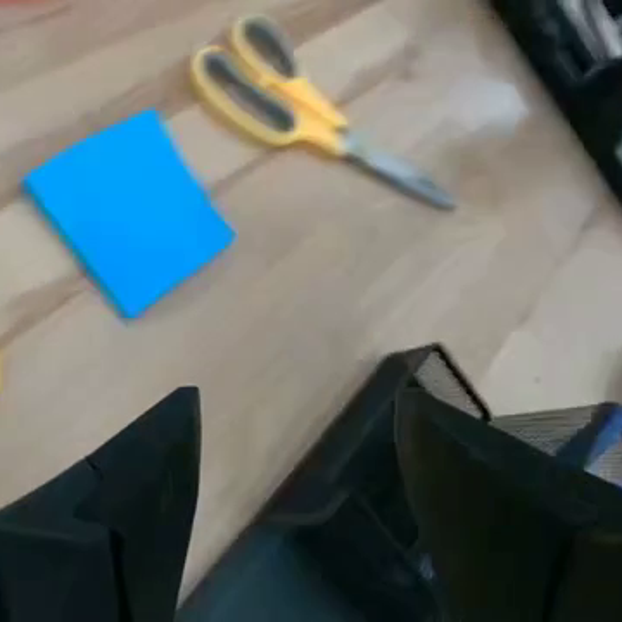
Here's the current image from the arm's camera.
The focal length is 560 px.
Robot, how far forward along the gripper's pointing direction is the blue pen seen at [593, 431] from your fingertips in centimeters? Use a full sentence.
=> The axial distance from the jaws to the blue pen seen at [593, 431] is 10.8 centimeters.
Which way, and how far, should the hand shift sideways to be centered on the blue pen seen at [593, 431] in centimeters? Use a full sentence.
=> The side offset from the fingertips to the blue pen seen at [593, 431] works out to 14.1 centimeters right.
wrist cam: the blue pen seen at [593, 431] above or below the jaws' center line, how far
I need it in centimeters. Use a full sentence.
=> In the end effector frame, the vertical misalignment between the approach axis and the blue pen seen at [593, 431] is 7.5 centimeters down.
